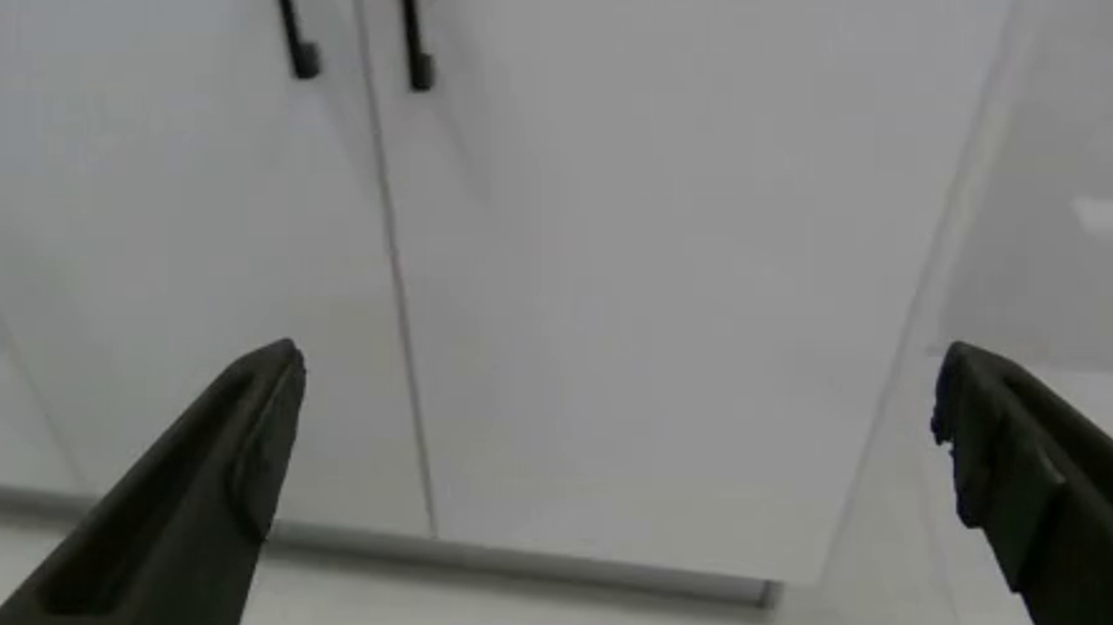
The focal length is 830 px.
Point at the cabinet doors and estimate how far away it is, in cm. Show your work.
Location: (600, 211)
Edge pixels: (403, 256), (927, 256)
Size in pixels = 927 - 403 = 524 px
Actual size ~ 37.0 cm
Distance from the camera = focal length * actual size / size in pixels = 830 * 37.0 / 524 = 58.6 cm
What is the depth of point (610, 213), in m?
0.57
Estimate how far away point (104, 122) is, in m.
0.59
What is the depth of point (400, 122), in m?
0.55
